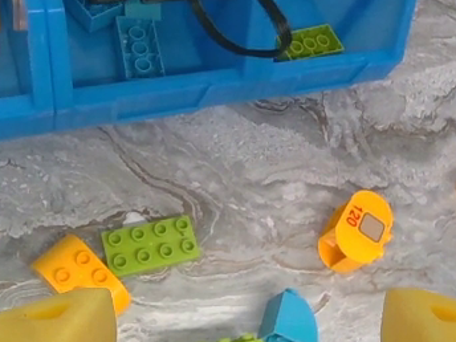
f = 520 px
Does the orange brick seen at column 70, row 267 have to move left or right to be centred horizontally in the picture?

right

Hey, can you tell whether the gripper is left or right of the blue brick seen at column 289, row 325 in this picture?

left

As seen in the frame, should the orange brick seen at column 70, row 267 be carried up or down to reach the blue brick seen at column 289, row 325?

down

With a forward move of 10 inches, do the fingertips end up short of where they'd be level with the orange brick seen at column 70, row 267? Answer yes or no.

no

